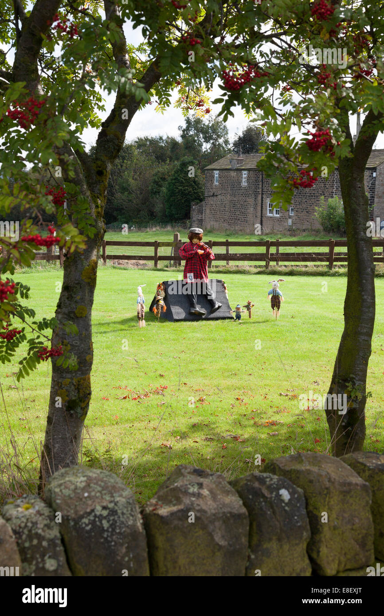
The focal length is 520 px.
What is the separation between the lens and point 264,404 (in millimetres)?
7039

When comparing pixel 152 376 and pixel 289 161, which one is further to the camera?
pixel 152 376

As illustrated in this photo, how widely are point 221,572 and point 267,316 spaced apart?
35.4 feet

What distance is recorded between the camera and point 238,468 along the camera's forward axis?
460 cm

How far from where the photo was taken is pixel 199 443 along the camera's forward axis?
5.77m

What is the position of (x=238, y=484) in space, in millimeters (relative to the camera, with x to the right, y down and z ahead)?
(236, 901, 2650)

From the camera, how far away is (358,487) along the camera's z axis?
8.68 feet

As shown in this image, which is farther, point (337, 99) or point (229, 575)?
point (337, 99)

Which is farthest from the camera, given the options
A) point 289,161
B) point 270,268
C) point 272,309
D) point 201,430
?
point 270,268

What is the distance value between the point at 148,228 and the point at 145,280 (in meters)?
32.9

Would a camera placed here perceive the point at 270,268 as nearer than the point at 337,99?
No

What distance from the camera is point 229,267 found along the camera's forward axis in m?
22.7

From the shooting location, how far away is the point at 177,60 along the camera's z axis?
3.00 m

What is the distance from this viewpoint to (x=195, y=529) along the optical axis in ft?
7.53

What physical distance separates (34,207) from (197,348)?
7783 millimetres

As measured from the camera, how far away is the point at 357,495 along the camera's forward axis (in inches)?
104

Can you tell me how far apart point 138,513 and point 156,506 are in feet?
0.35

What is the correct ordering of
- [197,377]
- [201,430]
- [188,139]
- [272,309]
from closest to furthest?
1. [201,430]
2. [197,377]
3. [272,309]
4. [188,139]

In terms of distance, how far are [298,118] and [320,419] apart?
4.60m

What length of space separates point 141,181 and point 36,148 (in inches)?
2119

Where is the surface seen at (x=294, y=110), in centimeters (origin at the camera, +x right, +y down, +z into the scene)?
(59, -114, 299)

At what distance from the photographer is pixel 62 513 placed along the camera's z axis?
2211 millimetres

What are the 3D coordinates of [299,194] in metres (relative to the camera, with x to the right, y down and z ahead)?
(7.80, -8.18, 37.53)
